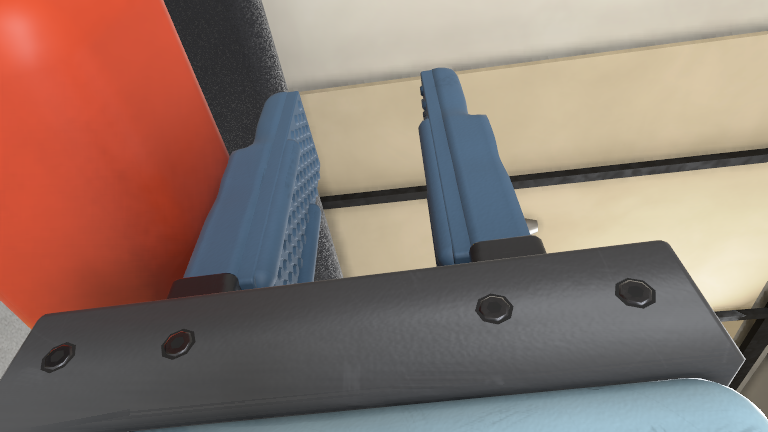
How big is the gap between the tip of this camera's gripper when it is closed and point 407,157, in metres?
1.288

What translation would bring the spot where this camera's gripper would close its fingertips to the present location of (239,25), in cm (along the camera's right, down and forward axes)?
(-31.0, -38.6, 89.1)

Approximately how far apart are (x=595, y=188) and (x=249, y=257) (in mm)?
1577

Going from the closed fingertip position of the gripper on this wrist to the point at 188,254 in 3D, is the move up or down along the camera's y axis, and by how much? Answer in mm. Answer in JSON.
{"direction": "down", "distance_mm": 38}

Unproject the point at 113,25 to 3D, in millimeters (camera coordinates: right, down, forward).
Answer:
(-44, -31, 78)

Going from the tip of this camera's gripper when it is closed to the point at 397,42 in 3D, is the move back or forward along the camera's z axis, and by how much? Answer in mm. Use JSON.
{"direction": "forward", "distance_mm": 1098}

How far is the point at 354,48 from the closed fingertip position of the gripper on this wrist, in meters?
1.185

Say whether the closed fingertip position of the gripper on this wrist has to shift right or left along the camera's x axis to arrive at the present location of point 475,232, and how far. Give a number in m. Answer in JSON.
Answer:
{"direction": "right", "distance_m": 0.022}

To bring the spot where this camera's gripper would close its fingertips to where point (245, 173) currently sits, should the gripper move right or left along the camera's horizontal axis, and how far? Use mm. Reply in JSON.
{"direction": "left", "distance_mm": 27}

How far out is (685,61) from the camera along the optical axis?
1.229m

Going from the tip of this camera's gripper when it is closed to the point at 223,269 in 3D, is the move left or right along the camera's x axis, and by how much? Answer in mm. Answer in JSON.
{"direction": "left", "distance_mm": 24}

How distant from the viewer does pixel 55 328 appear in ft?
0.234

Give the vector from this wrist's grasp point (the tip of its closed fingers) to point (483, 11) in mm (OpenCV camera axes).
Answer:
(255, -483, 1046)

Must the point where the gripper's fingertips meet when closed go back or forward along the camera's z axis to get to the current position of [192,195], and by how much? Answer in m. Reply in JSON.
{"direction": "back", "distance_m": 0.053}

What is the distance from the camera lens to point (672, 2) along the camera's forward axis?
3.875 feet

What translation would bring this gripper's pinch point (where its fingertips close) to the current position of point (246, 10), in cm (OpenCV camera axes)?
(-29.2, -41.5, 88.1)

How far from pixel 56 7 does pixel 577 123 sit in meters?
1.432

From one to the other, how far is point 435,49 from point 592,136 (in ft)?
1.724

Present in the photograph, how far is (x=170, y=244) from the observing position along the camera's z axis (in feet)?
0.303

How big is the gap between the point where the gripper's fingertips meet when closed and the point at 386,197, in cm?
134.1
